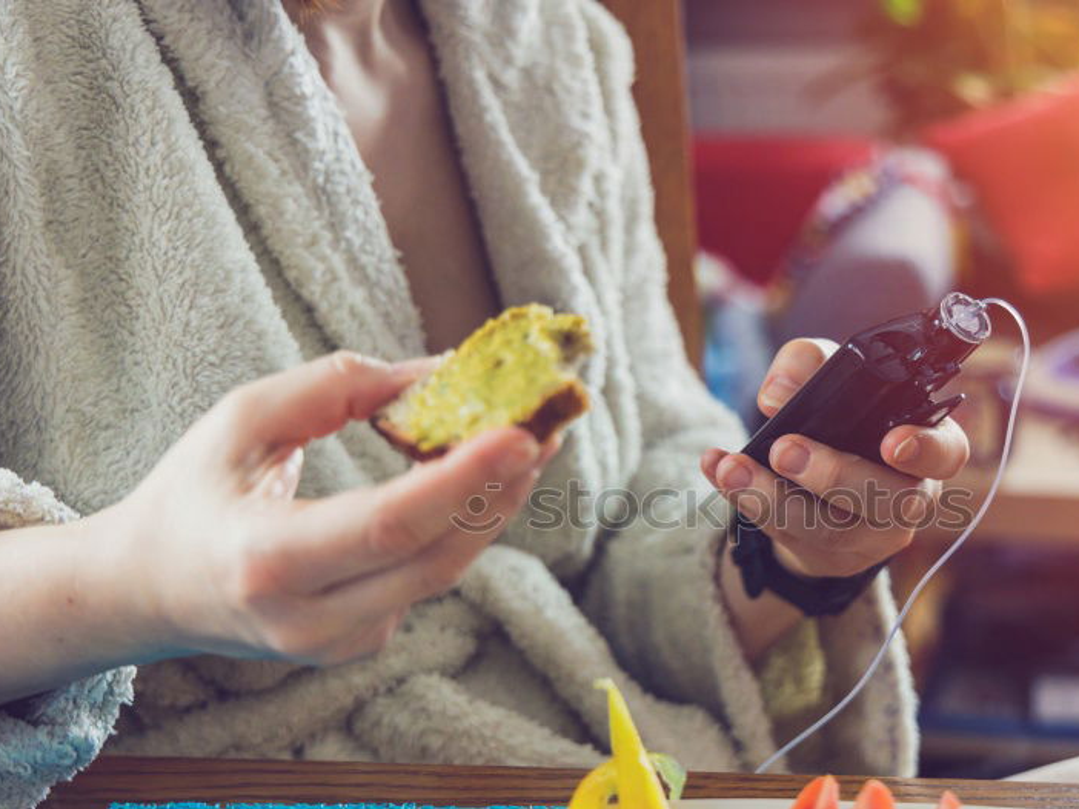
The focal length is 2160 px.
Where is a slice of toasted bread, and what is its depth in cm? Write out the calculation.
Position in the image: (495, 383)
Edges: (385, 436), (590, 339)
Size in pixels = √((590 - 385)² + (436 - 339)²) = 227 px
Actual size ≈ 7.3 cm
Distance = focal length · actual size / size in pixels = 2160 · 7.3 / 227 = 69.5 cm
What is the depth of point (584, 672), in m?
0.91
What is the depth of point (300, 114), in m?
0.88
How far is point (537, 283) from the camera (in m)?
0.97
